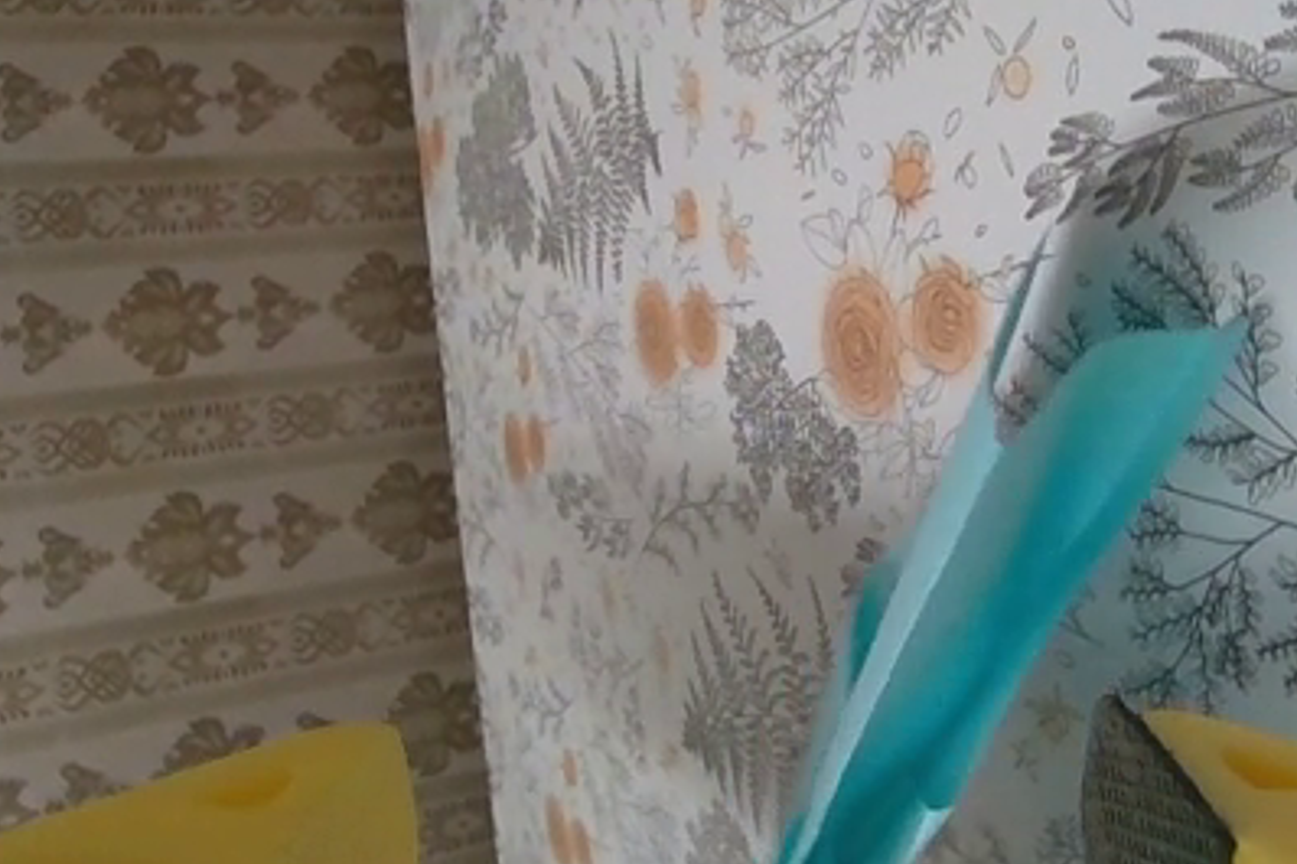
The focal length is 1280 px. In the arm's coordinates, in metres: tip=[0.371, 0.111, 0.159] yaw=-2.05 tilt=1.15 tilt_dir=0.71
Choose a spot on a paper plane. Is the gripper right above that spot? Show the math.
Paper plane: pixel (995, 601)
Spot straight below the gripper: right of the picture
Error right in the picture: about -0.116 m
Error up in the picture: about -0.041 m
Picture right, in the arm's axes = (cos(yaw), sin(yaw)) = (cos(-2.05), sin(-2.05)) = (-0.461, -0.887)
Picture up, in the arm's axes = (-sin(yaw), cos(yaw)) = (0.887, -0.461)
Move = error right * picture right + error up * picture up = -0.116 * (-0.461, -0.887) + (-0.041) * (0.887, -0.461) = (0.017, 0.122) m
Target = tip + move = (0.371, 0.111) + (0.017, 0.122) = (0.388, 0.233) m
Length of the move = sqrt(0.017^2 + 0.122^2) = 0.123 m
Lined up (within 0.02 m)? 0.123 >= 0.02, so no
